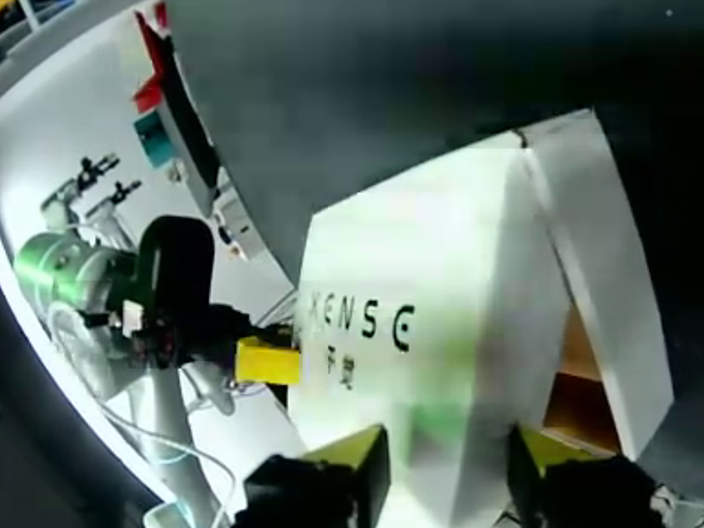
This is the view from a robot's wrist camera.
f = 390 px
<question>Work out how far point <132, 136> is from the camera's viewpoint. No need to be exact.</question>
<answer>267 cm</answer>
<question>Work out how far point <589, 283> is from the camera's viewpoint. No need to be exact.</question>
<answer>10 cm</answer>
<question>Work out how far point <266, 308> is from the camera's viewpoint. No need to be exact.</question>
<answer>318 cm</answer>
<question>Work out how far point <259, 87> is from the camera's viewpoint. No need to be exact.</question>
<answer>35 cm</answer>
<question>Work out how far point <627, 286> is from the camera's viewpoint. No need to be exact.</question>
<answer>11 cm</answer>
<question>Work out how far point <633, 415> is from the camera's viewpoint. No need to be exact.</question>
<answer>11 cm</answer>
